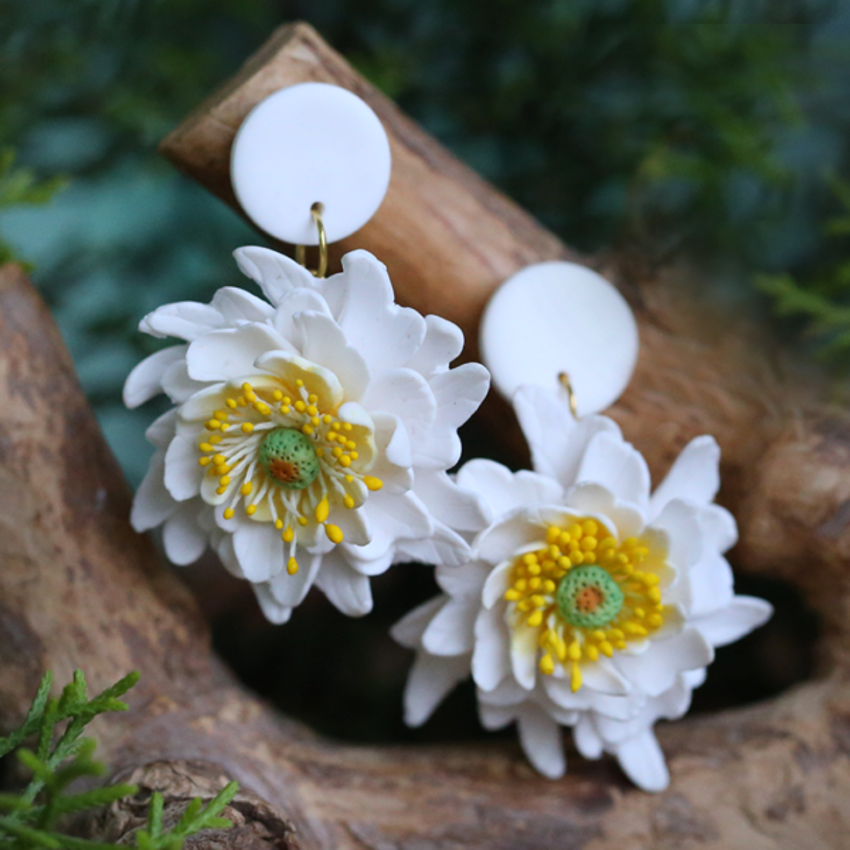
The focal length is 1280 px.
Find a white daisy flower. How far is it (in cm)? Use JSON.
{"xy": [584, 595], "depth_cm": 12.0}
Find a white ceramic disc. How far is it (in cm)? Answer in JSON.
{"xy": [310, 163], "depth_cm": 12.6}
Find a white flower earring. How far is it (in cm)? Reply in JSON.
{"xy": [308, 386], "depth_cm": 11.2}
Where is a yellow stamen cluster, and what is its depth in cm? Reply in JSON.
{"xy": [255, 482], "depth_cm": 11.6}
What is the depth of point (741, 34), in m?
0.172
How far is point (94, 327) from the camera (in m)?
0.171
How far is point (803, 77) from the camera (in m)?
0.171
